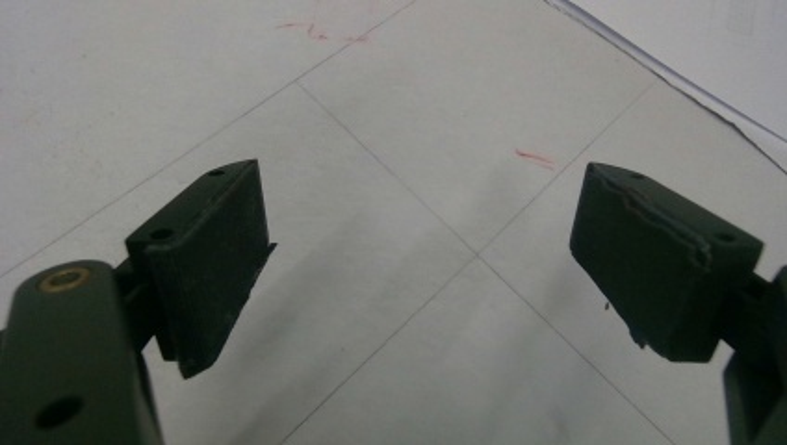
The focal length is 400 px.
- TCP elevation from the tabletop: 2.3 centimeters
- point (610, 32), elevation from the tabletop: 0.0 centimeters
